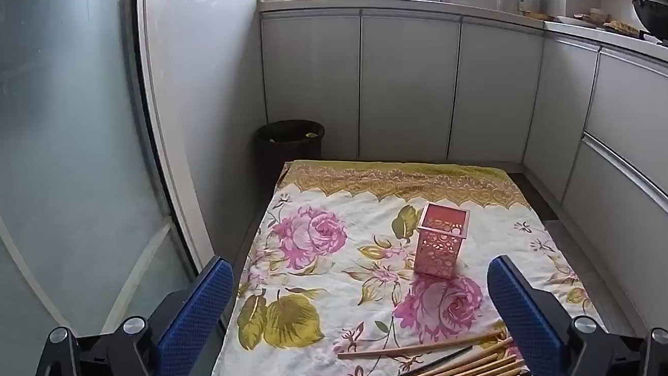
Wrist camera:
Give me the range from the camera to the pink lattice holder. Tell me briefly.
Around 18.9 inches.
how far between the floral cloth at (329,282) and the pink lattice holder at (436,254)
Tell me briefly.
Approximately 7.0 inches.
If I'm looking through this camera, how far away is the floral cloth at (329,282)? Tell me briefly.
About 19.2 inches from the camera.
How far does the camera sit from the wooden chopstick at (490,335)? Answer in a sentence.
Its depth is about 15.2 inches.
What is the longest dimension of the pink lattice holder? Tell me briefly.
Estimated 4.6 inches.
